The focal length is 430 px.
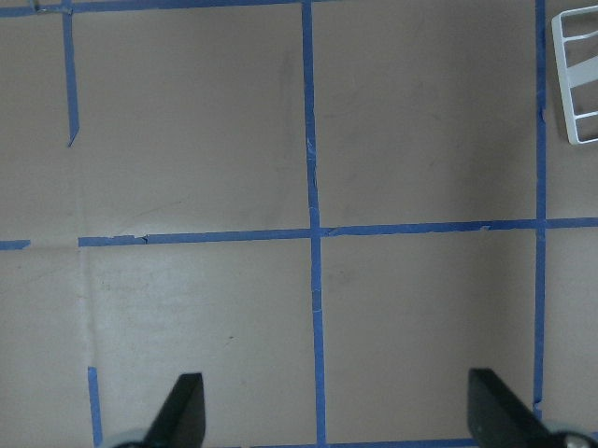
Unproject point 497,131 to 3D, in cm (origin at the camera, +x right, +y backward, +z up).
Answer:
(20.2, -44.7, 9.6)

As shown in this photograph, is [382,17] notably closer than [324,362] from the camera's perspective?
Yes

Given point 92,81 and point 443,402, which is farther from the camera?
point 443,402

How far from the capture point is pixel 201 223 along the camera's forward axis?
455mm

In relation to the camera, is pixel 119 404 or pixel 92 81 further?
pixel 119 404

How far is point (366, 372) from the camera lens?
1.541 ft

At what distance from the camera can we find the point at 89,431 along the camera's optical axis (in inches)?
18.74

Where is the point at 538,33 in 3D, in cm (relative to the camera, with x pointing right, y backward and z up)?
(24.1, -43.8, 19.4)

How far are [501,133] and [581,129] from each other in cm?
8.2

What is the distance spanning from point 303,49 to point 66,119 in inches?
9.94

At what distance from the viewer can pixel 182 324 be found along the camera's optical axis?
465 millimetres

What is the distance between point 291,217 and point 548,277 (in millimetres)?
280

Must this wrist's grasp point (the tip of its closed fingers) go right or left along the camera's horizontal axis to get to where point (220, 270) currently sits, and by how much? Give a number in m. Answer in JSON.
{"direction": "left", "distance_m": 0.097}

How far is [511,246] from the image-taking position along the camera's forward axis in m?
0.457

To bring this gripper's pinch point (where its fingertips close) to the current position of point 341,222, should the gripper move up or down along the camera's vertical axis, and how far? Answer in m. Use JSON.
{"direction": "up", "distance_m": 0.059}

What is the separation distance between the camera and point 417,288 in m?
0.462

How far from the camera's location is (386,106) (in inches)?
17.50

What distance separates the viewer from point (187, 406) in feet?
0.410

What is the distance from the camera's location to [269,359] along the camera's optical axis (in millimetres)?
469

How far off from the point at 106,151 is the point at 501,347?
18.32 inches

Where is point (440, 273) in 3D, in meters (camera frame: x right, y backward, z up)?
(0.148, -0.460, -0.053)

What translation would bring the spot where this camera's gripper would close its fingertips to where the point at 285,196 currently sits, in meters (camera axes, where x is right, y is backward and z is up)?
(-0.028, -0.293, 0.086)

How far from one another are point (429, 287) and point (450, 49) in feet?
0.806

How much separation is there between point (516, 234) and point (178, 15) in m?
0.413

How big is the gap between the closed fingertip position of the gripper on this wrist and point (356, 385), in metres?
0.336
